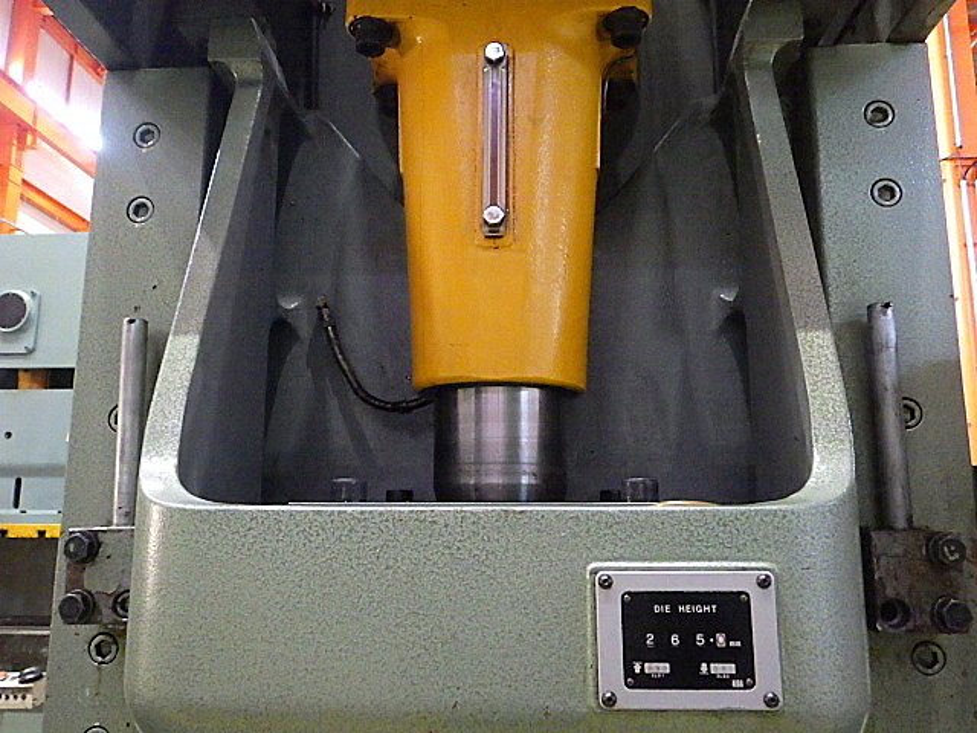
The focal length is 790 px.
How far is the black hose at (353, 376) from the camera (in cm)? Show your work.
Edges: (316, 301), (426, 406)
True span ≈ 15.6 cm
Apparent span = √((426 - 316)² + (406 - 301)²) = 152 px
Depth = focal length · true span / apparent span = 790 · 15.6 / 152 = 81.1 cm
